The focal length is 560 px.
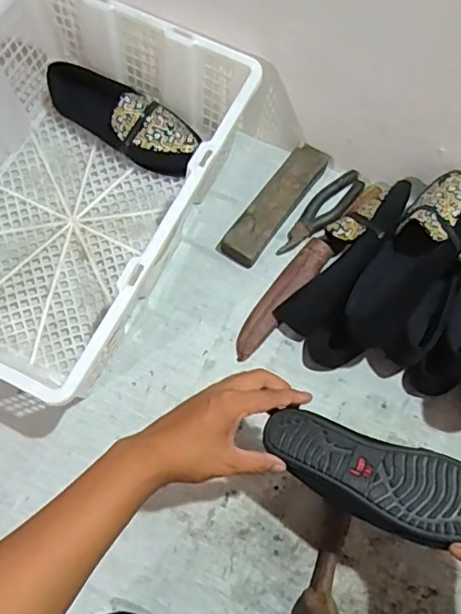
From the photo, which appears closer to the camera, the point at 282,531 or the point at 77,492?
the point at 77,492

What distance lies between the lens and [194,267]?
76.5 centimetres

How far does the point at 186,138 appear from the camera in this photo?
765 millimetres

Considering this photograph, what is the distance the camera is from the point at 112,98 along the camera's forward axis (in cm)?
73.6

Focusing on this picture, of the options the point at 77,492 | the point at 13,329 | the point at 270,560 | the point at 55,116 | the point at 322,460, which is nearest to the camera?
the point at 77,492

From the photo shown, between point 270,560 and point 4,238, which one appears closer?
point 270,560

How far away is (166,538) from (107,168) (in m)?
0.508

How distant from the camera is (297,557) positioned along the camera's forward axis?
2.130 feet

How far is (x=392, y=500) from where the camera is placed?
501 millimetres

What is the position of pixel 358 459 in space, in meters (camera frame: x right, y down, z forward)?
(0.121, 0.144, 0.524)

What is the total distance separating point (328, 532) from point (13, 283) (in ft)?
1.674

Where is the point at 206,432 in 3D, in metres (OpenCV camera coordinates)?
(-0.022, 0.113, 0.496)

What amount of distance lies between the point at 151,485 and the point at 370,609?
0.340 metres

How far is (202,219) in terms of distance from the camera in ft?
2.602

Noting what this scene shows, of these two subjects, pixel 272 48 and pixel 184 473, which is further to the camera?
pixel 272 48

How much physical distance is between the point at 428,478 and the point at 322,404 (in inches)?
8.64

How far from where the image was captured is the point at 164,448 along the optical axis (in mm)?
489

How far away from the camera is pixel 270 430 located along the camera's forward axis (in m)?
0.552

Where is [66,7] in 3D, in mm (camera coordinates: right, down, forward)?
(-215, -394, 735)

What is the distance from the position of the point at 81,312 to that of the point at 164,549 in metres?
0.316

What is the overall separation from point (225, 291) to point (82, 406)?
24.0 cm

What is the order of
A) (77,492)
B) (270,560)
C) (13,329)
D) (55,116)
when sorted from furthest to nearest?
(55,116), (13,329), (270,560), (77,492)

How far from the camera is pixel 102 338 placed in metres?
0.565
